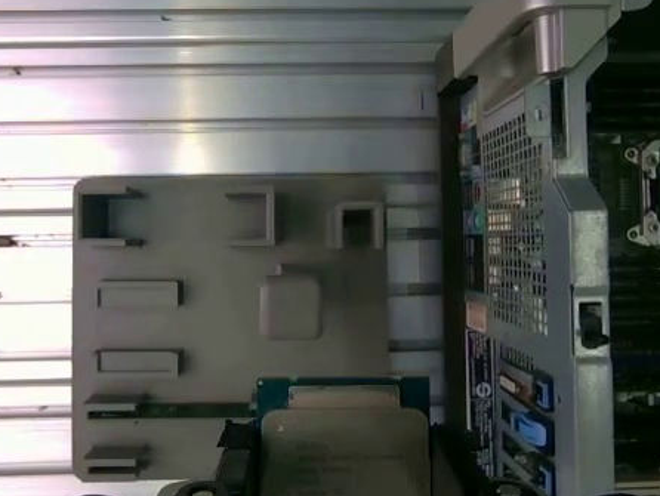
Depth estimate for the point at <243, 256>, please. A rough figure will do. Say it as you would aloud.
forty-one centimetres

Compute the norm of the vector from the point at <71, 89> to the point at <27, 474>. A rough figure will do. Say it as you would aloud.
twenty-seven centimetres

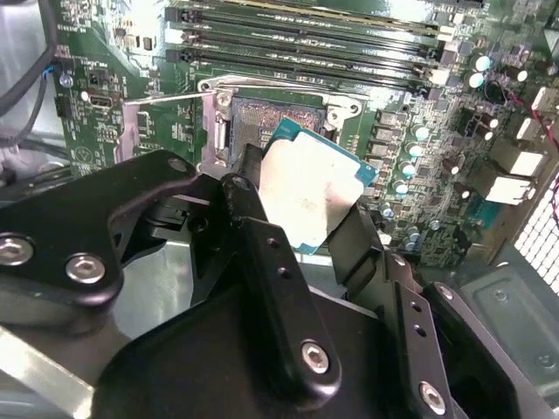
Depth estimate for the point at <200, 58>, please. A rough figure will do. Say it as you would aloud.
twenty-one centimetres

Compute the norm of the vector from the point at <200, 58> to the point at <134, 59>. A rough figure will do. Say it as you would aloud.
four centimetres

